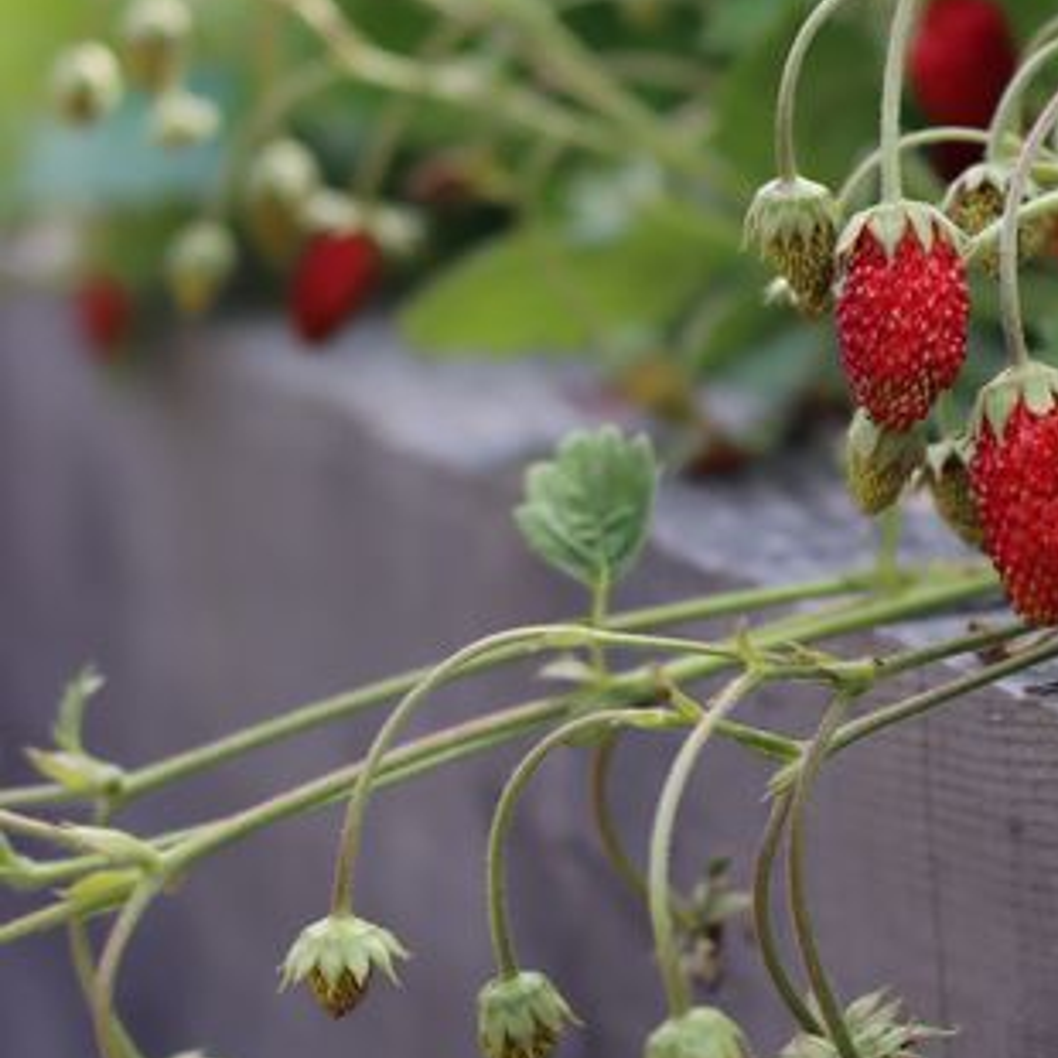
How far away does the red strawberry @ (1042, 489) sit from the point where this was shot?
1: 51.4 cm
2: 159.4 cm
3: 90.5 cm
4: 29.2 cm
4
